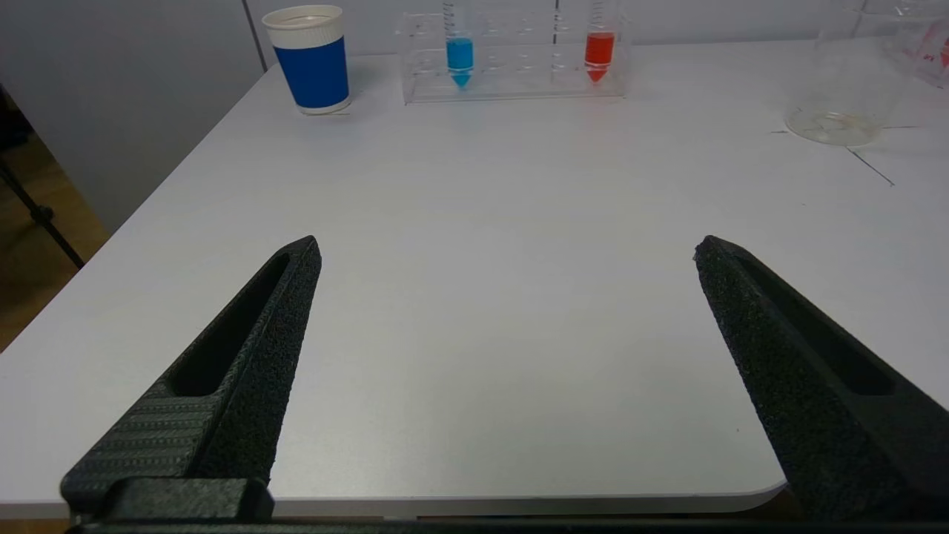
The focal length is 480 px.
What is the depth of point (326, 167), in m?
0.43
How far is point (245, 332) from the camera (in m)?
0.09
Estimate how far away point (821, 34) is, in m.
0.42
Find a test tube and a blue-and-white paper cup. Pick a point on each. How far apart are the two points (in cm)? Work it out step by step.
Test tube: at (460, 49), depth ≈ 50.5 cm
Blue-and-white paper cup: at (305, 27), depth ≈ 45.5 cm
Difference in the image plane ≈ 14.7 cm
Depth difference = 50.5 - 45.5 = 5.0 cm
Straight-line distance = √(difference in the image plane² + depth difference²) = √(14.7² + 5.0²) = 15.5 cm
